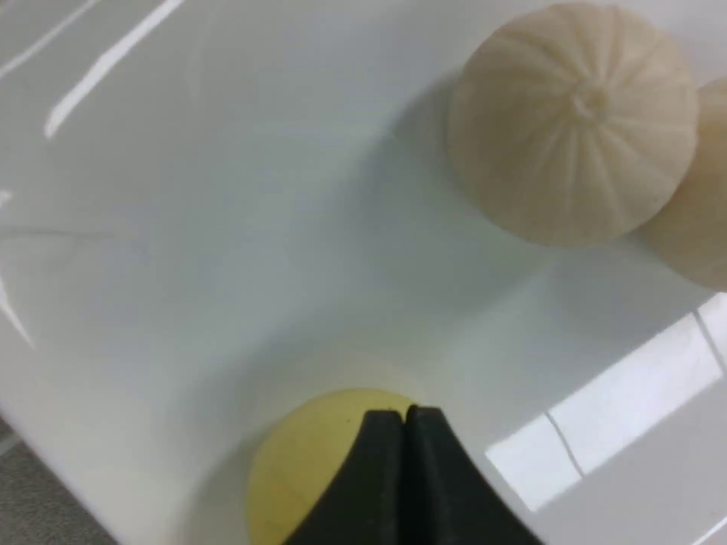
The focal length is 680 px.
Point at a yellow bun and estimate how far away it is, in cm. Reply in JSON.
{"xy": [307, 461], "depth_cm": 15.7}
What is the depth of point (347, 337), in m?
0.172
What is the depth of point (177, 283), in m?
0.161
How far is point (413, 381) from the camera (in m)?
0.178
